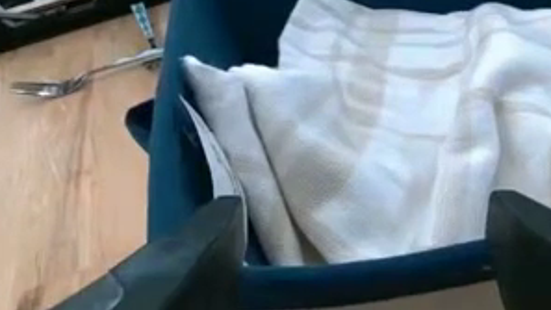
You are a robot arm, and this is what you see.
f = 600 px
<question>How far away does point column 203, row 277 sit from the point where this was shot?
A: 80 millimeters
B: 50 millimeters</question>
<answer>A</answer>
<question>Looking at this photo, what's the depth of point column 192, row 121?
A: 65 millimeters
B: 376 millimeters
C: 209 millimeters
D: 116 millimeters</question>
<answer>C</answer>
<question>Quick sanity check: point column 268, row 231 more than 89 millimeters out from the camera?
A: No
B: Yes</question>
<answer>B</answer>
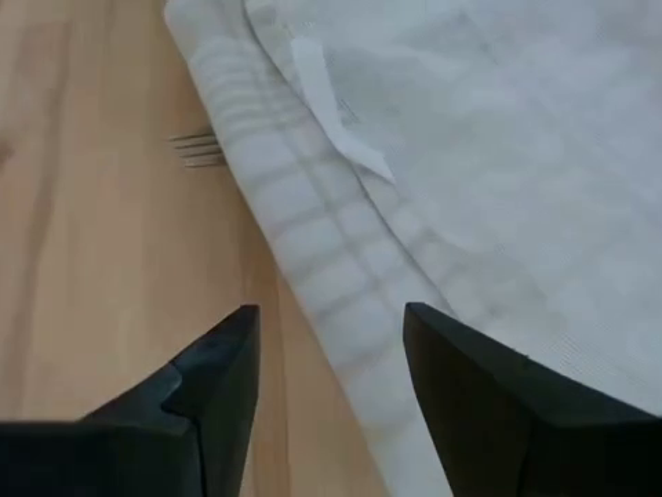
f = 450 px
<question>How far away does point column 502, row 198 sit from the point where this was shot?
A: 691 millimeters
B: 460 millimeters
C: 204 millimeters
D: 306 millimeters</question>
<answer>C</answer>
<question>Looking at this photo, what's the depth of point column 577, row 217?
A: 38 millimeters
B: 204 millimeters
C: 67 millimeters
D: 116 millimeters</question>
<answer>B</answer>
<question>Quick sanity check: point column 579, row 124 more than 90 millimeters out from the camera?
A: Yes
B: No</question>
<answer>A</answer>
